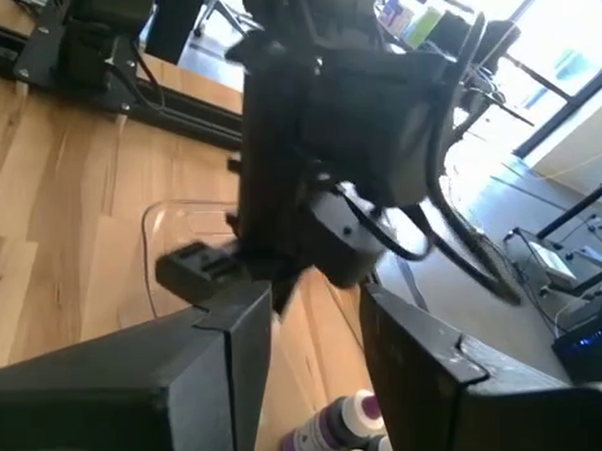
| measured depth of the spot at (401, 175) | 0.7 feet |
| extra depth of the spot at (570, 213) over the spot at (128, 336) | 9.8 feet |
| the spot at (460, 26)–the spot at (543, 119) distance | 8.6 feet |
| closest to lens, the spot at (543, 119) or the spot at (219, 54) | the spot at (219, 54) |
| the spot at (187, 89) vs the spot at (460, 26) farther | the spot at (460, 26) |
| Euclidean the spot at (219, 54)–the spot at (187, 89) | 7.0 feet |
